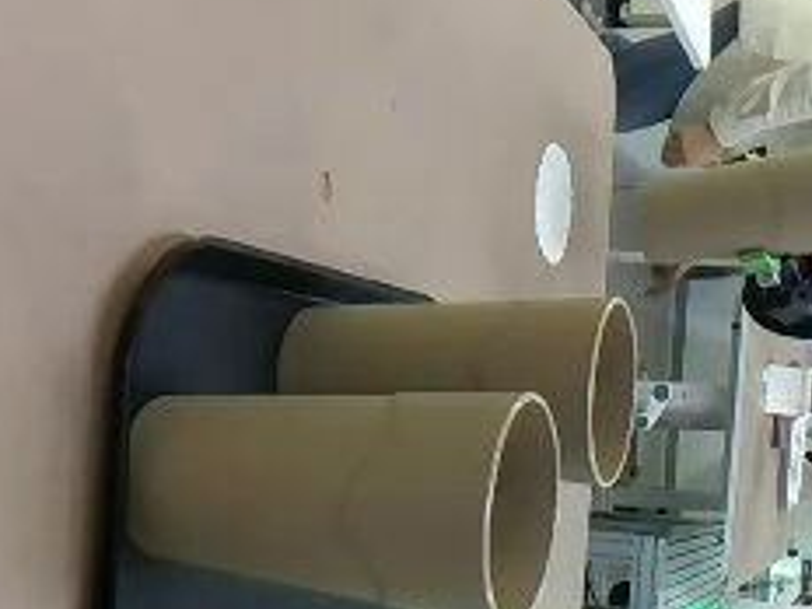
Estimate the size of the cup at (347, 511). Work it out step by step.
Actual size: about 16.8 cm
Edges: (127, 511), (554, 511)
Apparent size = 554 - 127 = 427 px
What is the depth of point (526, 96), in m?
0.919
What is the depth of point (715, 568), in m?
2.894
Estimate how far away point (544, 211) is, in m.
0.977
